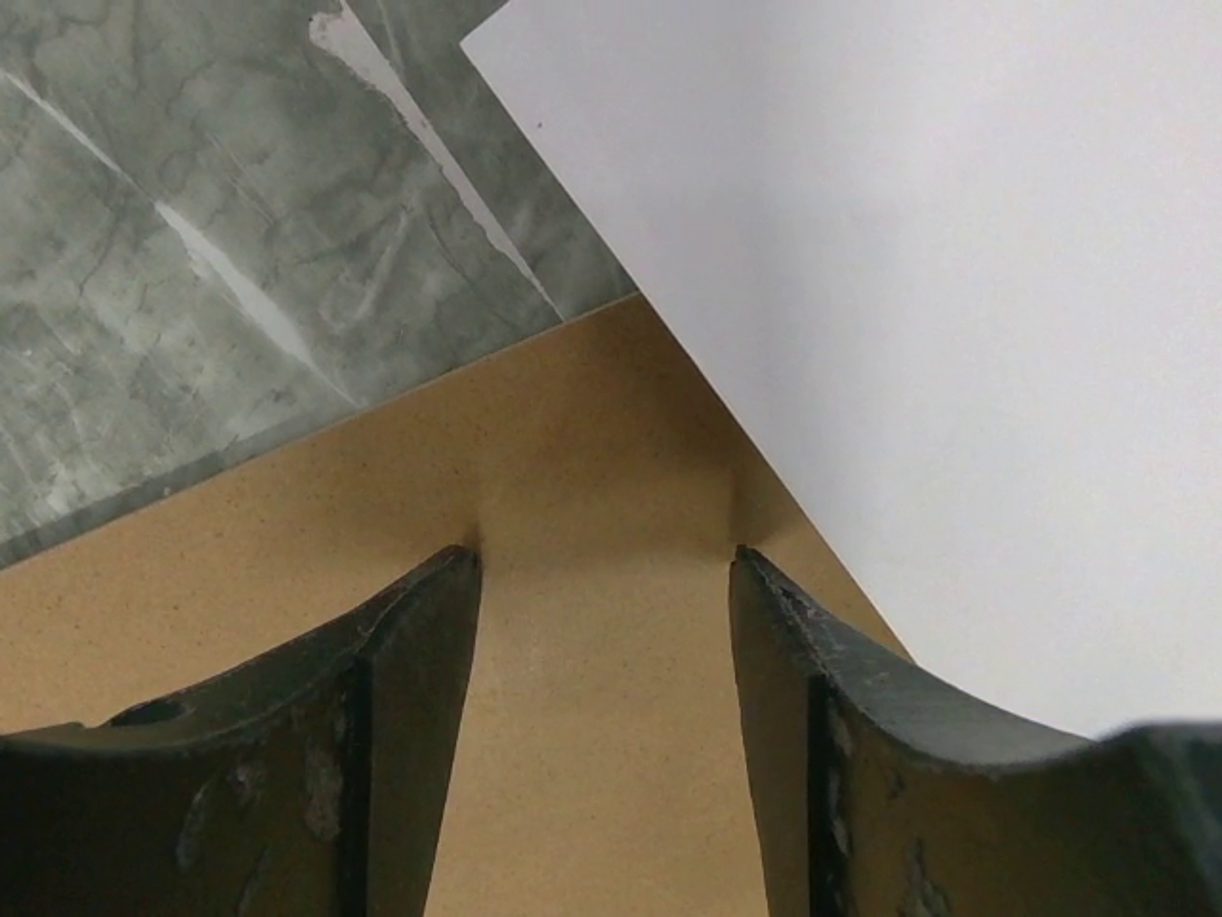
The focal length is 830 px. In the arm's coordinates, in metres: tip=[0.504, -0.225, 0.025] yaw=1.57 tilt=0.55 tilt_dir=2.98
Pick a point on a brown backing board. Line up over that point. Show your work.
Brown backing board: pixel (571, 459)
Where the gripper would land: (597, 542)
Error right in the picture: about -0.004 m
Error up in the picture: about 0.017 m
Picture right, in the arm's axes = (cos(yaw), sin(yaw)) = (cos(1.57), sin(1.57)) = (0.001, 1.000)
Picture up, in the arm's axes = (-sin(yaw), cos(yaw)) = (-1.000, 0.001)
Move = error right * picture right + error up * picture up = -0.004 * (0.001, 1.000) + 0.017 * (-1.000, 0.001) = (-0.017, -0.004) m
Target = tip + move = (0.504, -0.225) + (-0.017, -0.004) = (0.487, -0.229) m
Distance to move = sqrt((-0.017)^2 + (-0.004)^2) = 0.017 m
Lined up already (within 0.02 m)? 0.017 < 0.02, so yes
